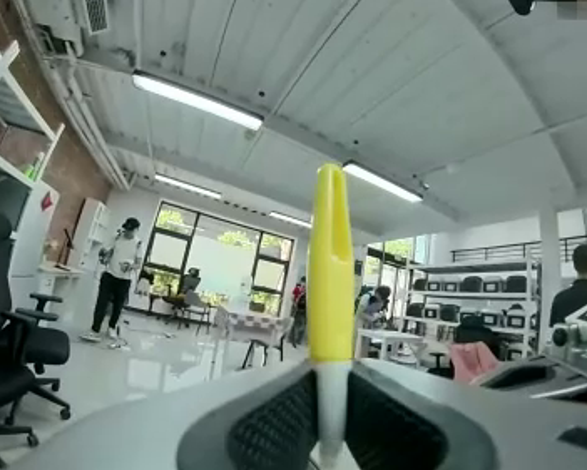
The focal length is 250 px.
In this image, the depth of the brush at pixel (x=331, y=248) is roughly 10 cm.
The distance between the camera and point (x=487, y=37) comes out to 112 cm.
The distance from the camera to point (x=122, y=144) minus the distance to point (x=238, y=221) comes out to -153 cm.
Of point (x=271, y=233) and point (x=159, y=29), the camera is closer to point (x=159, y=29).
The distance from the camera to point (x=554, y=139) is 161 cm.
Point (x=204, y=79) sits 227 cm from the camera.
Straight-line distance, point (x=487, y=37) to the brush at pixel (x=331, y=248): 209 cm.
